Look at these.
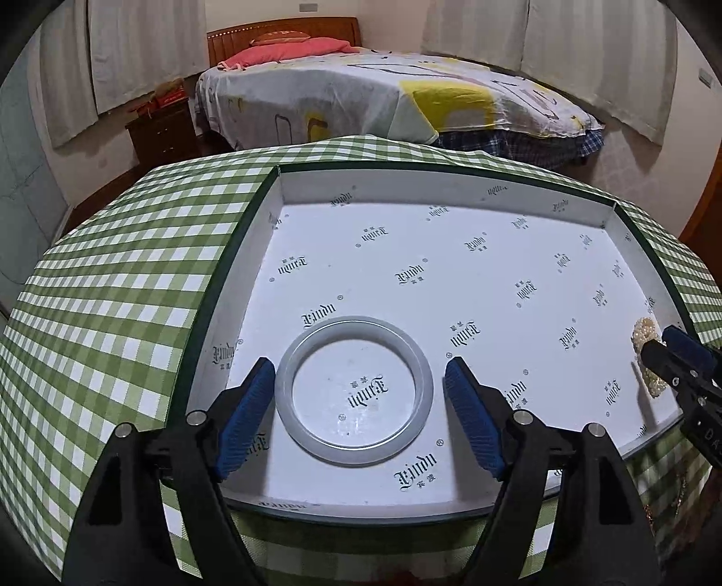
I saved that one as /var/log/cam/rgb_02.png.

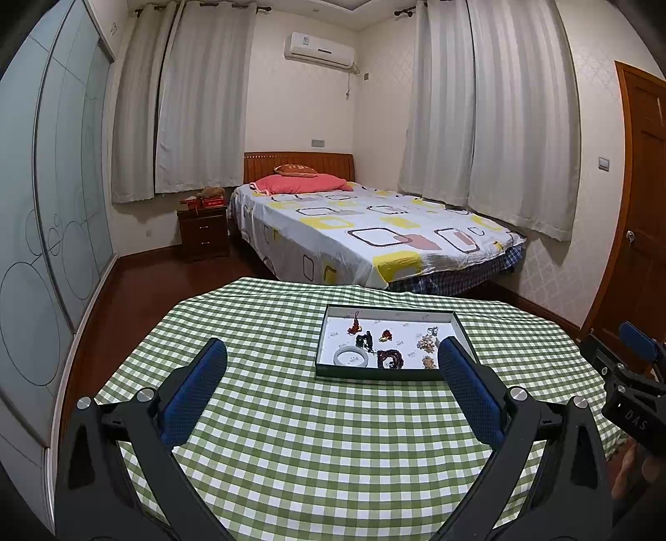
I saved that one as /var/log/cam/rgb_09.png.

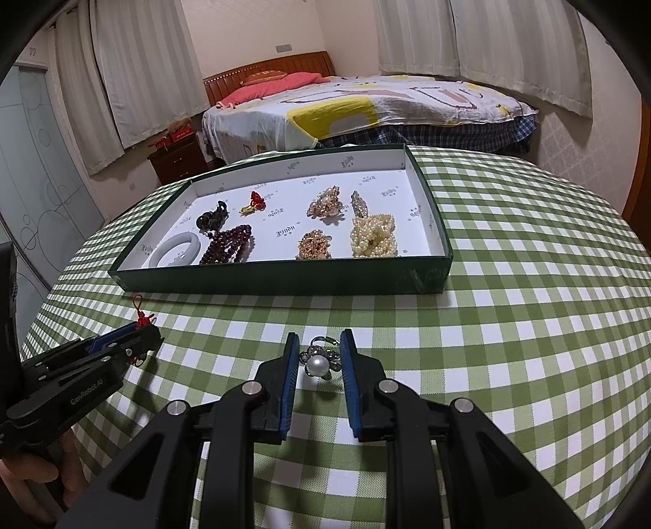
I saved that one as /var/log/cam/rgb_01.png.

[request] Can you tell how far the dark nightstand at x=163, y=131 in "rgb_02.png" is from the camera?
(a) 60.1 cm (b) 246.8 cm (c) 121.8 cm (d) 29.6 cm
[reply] (c)
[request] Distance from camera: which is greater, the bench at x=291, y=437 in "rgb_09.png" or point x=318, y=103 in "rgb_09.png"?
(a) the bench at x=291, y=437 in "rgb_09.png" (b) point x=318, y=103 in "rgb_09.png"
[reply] (b)
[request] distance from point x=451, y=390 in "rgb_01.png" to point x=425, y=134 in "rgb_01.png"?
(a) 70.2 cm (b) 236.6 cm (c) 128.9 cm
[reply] (a)
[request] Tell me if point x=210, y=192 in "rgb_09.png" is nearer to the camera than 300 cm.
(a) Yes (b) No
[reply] (a)
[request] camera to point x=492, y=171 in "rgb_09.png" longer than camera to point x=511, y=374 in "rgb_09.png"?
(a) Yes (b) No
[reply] (a)
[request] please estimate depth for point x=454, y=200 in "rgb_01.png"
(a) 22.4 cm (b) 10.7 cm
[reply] (a)
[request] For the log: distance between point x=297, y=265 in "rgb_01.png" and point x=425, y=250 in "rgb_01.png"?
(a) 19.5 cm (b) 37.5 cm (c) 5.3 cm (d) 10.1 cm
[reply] (d)
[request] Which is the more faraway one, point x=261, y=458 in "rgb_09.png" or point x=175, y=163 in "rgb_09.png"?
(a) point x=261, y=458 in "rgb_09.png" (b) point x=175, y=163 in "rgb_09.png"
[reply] (b)
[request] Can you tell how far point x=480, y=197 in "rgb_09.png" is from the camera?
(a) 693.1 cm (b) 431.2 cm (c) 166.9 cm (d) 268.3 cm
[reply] (c)
